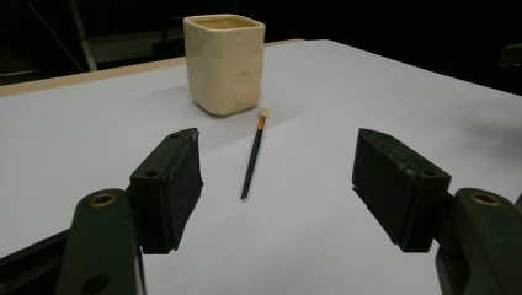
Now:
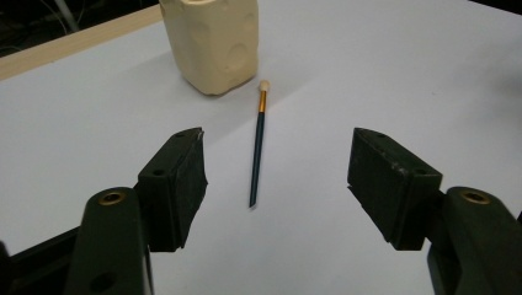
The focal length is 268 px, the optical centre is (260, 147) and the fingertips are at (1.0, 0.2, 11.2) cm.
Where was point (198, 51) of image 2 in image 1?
[211, 70]
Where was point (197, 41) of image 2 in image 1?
[211, 61]
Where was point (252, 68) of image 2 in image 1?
[255, 97]
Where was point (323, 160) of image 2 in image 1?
[316, 170]
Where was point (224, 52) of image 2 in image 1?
[232, 75]
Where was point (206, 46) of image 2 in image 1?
[218, 66]
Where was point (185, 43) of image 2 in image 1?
[200, 66]
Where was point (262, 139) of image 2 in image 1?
[258, 149]
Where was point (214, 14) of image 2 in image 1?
[228, 41]
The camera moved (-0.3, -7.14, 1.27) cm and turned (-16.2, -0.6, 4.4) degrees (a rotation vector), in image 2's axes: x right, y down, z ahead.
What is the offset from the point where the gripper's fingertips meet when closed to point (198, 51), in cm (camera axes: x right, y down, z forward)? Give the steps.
In image 1: (211, 70)
Lens distortion: small
Corrected for the turn = (211, 70) rotated by (16.2, 0.6, -4.4) degrees = (198, -17)
Parallax in y = -17 - 51 = -68 px
Pixels from centre = -17 - 147 = -164 px
Depth = (focal length * move down - pixels from centre * move ahead) / parallax = (268 * (-7.14) - (-164) * 1.27) / (-68) = (-1913.52 - (-208.28)) / (-68) = -1705.24 / (-68) = 25.1 cm
Right of the camera = (x - centre x) * depth / focal length = (198 - 260) * 25.1 / 268 = -5.8 cm
Down from the camera = (y - centre y) * depth / focal length = (51 - 147) * 25.1 / 268 = -9.0 cm
Offset = (right, down, depth) - fingertips = (-5.8, -9.0, 25.1) - (1.0, 0.2, 11.2) = (-6.8, -9.2, 13.9) cm
Would the fingertips close on that exact spot? no
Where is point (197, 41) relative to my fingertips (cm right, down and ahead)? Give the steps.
In image 1: (211, 61)
Lens distortion: small
Corrected for the turn = (211, 61) rotated by (16.2, 0.6, -4.4) degrees = (196, -28)
Parallax in y = -28 - 41 = -69 px
Pixels from centre = -28 - 147 = -175 px
Depth = (focal length * move down - pixels from centre * move ahead) / parallax = (268 * (-7.14) - (-175) * 1.27) / (-69) = (-1913.52 - (-222.25)) / (-69) = -1691.27 / (-69) = 24.5 cm
Right of the camera = (x - centre x) * depth / focal length = (197 - 260) * 24.5 / 268 = -5.8 cm
Down from the camera = (y - centre y) * depth / focal length = (41 - 147) * 24.5 / 268 = -9.7 cm
Offset = (right, down, depth) - fingertips = (-5.8, -9.7, 24.5) - (1.0, 0.2, 11.2) = (-6.8, -9.9, 13.3) cm
Would the fingertips close on that exact spot? no
